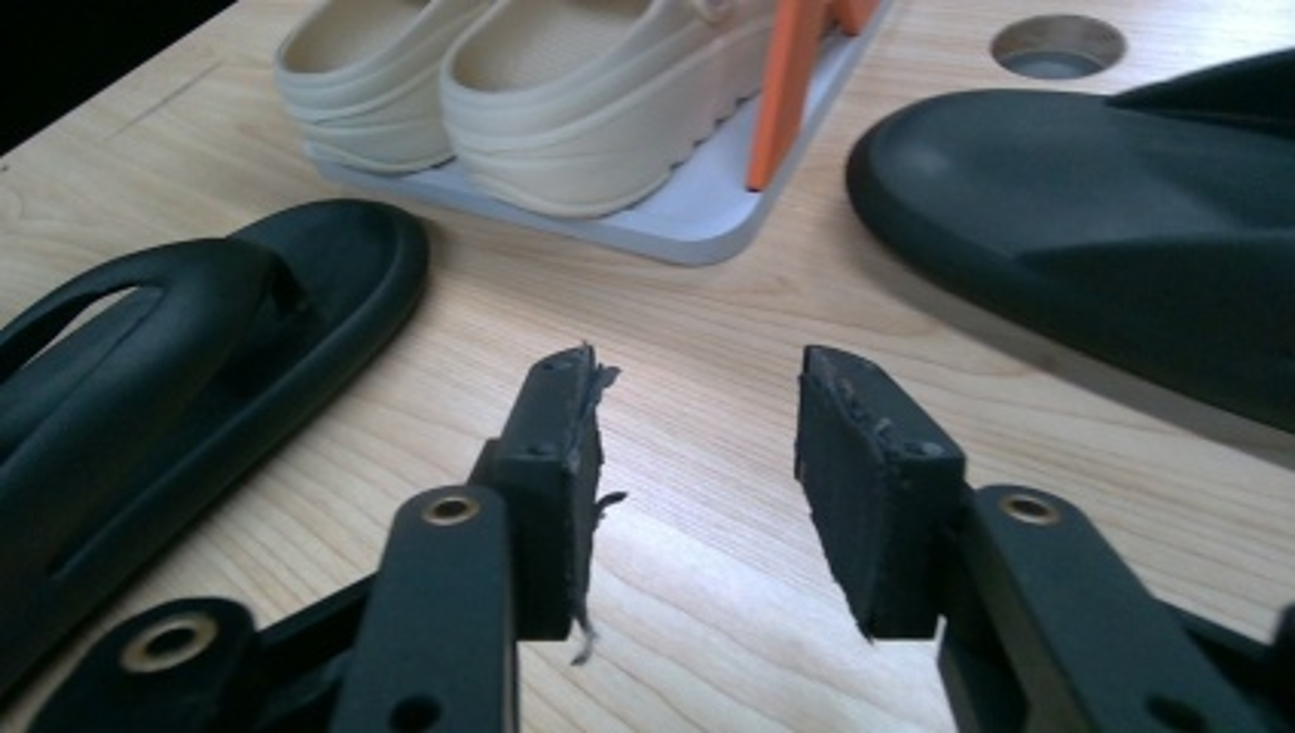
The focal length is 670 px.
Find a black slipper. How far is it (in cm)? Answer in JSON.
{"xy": [160, 398], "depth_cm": 19.0}
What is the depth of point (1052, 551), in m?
0.063
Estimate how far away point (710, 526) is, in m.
0.185
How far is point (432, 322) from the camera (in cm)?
25.5
